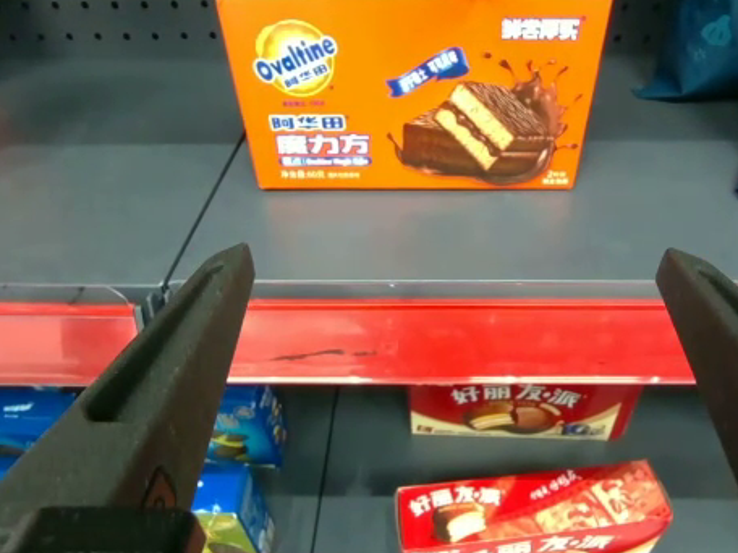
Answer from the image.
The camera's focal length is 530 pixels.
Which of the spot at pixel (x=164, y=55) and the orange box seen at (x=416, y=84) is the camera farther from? spot at pixel (x=164, y=55)
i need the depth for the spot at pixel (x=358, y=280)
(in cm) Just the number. 24.3
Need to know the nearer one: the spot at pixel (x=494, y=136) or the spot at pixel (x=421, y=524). spot at pixel (x=494, y=136)
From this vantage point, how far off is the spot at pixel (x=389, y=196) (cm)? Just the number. 29.9
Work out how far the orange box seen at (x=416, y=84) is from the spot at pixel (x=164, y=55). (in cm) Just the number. 31.4
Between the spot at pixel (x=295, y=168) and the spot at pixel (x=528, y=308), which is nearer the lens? spot at pixel (x=528, y=308)
